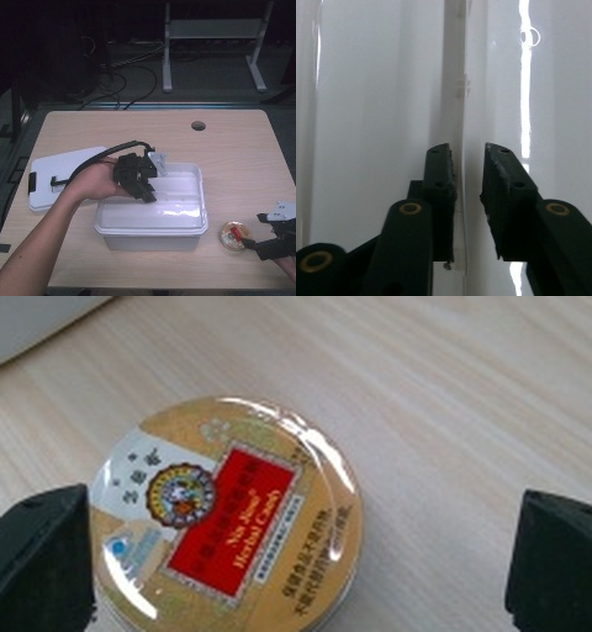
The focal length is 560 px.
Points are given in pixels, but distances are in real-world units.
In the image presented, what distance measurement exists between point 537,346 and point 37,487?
175 millimetres

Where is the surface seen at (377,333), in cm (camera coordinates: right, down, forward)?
(2.8, -4.6, 20.2)

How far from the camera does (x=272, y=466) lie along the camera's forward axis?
0.145 m

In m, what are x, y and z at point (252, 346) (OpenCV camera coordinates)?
(-0.016, -0.041, 0.196)

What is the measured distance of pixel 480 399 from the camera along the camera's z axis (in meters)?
0.191

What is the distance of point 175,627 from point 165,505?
0.031 metres

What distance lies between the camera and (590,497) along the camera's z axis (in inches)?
6.93

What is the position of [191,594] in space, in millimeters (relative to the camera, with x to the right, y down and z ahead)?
(-25, 30, 127)

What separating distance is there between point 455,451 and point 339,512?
0.194ft

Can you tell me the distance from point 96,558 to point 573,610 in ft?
0.326

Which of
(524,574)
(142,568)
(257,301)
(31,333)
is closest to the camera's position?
(524,574)

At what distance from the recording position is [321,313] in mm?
206

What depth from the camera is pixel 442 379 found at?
19.4cm

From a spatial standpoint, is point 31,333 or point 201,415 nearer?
point 201,415

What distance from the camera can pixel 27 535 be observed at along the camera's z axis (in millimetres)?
73

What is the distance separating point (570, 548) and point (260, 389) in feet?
0.396

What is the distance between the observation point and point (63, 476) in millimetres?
166

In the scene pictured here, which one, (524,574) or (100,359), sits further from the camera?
(100,359)

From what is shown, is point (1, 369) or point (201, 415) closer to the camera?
point (201, 415)

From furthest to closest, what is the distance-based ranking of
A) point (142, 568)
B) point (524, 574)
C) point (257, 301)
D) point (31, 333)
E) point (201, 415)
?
point (257, 301) → point (31, 333) → point (201, 415) → point (142, 568) → point (524, 574)

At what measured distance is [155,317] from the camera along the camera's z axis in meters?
0.199

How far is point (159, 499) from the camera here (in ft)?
0.453

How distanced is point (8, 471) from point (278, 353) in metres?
0.097
